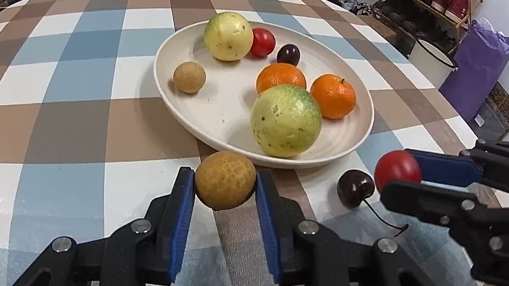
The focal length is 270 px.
If the dark cherry located at (354, 189) tows the small longan located at (189, 77) behind it, which way is the pair heading in the image, left or right? right
In the camera image, is it false that the brown longan located at (225, 185) isn't on the oranges's right? no
As a shutter curtain closes across the frame starting from the left, which is hidden last, the oranges or the small longan located at (189, 77)? the oranges
If a horizontal line sweeps up the photo from its bottom edge, which would it touch first, the dark cherry located at (354, 189) or the oranges? the dark cherry
